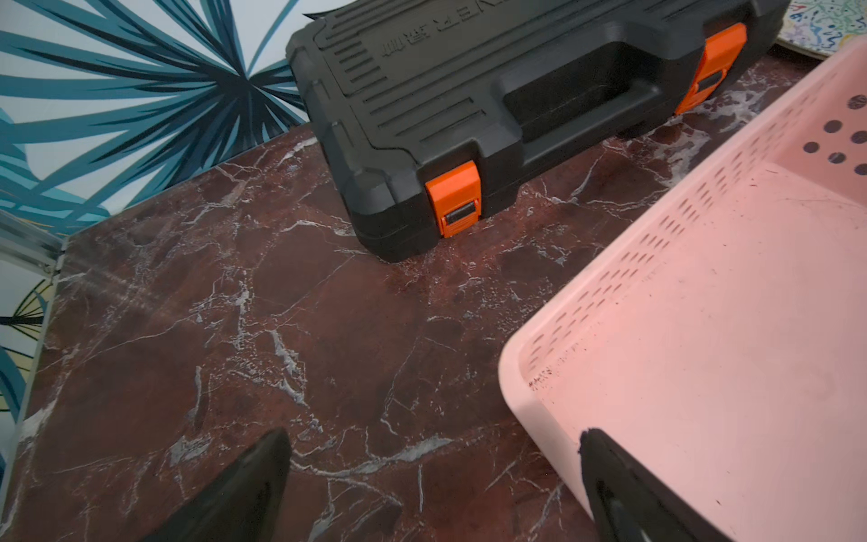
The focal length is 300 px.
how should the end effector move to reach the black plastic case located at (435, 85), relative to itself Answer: Right: 2 mm; up: 101 mm; forward: 207 mm
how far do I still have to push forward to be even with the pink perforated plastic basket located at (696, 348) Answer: 84 mm
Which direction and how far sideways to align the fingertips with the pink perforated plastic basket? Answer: Right: 163 mm
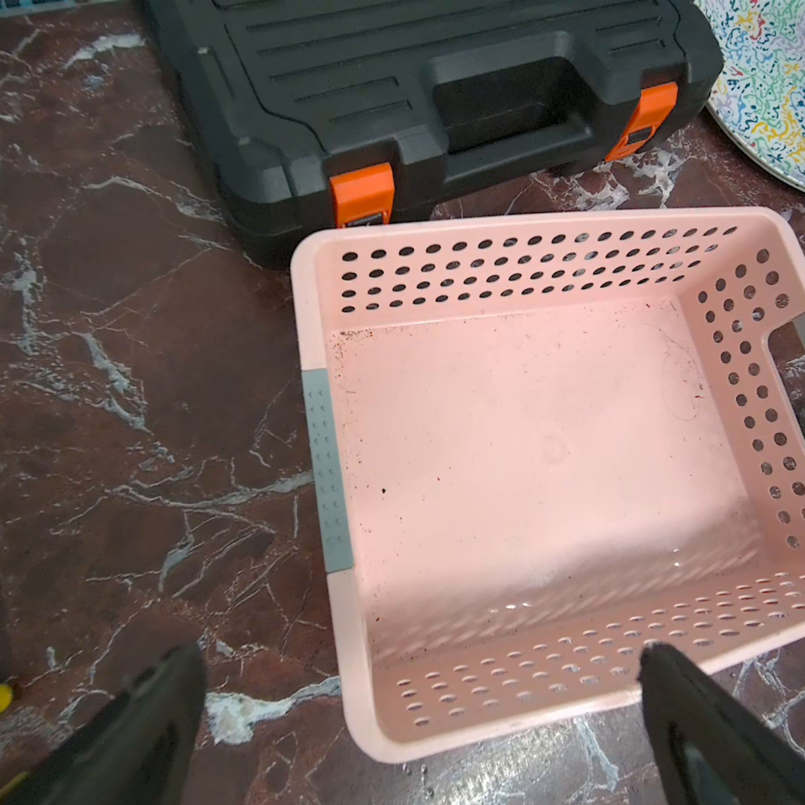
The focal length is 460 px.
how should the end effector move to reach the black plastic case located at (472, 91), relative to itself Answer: Right: 34 mm; up: 124 mm; forward: 282 mm
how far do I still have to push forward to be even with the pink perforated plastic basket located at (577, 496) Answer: 172 mm
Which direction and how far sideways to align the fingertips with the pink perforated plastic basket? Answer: Right: 100 mm
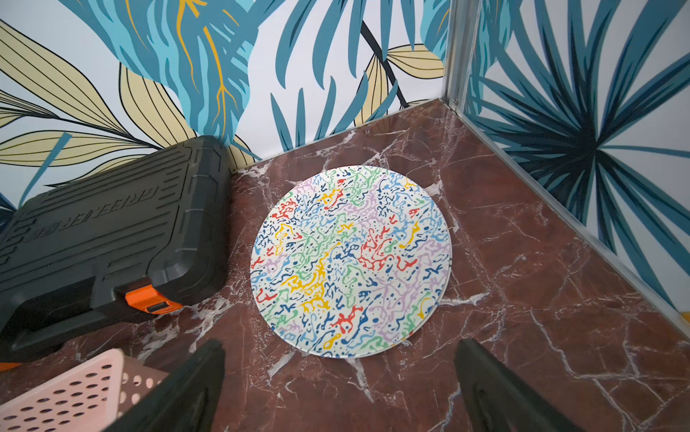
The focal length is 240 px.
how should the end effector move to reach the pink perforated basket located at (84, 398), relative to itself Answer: Left: 248 mm; down: 167 mm; forward: 70 mm
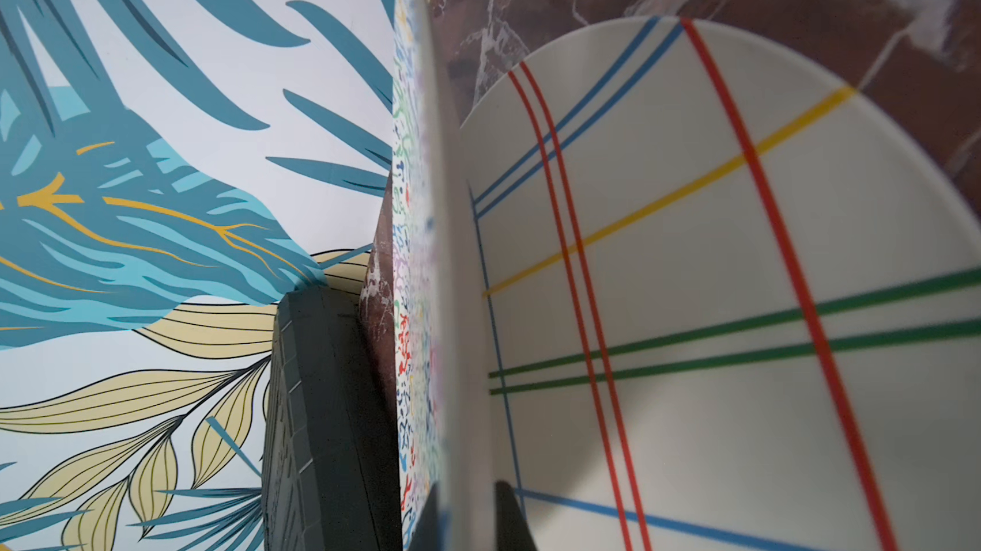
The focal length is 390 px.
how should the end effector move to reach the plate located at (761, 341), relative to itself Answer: Right: 75 mm; up: 30 mm; forward: 21 mm
